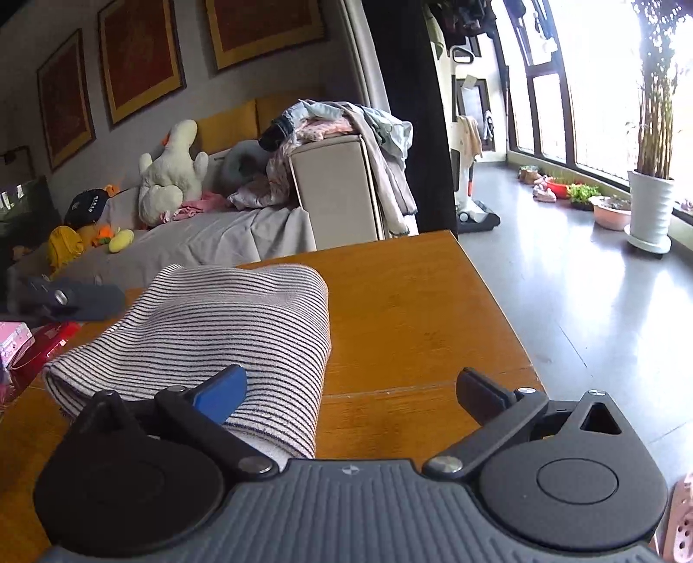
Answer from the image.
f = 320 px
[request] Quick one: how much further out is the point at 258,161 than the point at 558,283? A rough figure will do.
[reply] I'd say 274 mm.
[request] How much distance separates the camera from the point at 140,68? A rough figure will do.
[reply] 1408 mm from the camera.
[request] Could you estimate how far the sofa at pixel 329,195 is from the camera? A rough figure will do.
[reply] It's roughly 998 mm from the lens.
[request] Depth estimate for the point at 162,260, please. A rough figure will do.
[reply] I'd say 1142 mm.
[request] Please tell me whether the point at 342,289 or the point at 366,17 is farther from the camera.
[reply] The point at 366,17, by depth.
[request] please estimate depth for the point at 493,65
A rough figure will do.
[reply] Roughly 2943 mm from the viewpoint.
